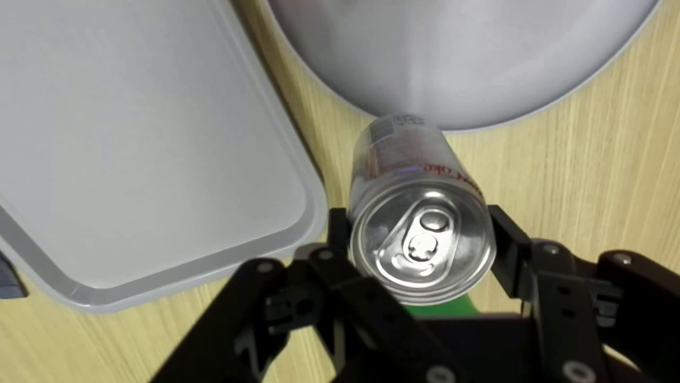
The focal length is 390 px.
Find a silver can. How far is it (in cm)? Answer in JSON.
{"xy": [423, 242], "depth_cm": 14.9}
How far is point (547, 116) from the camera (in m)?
0.296
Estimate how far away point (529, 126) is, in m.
0.300
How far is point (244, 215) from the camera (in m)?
0.346
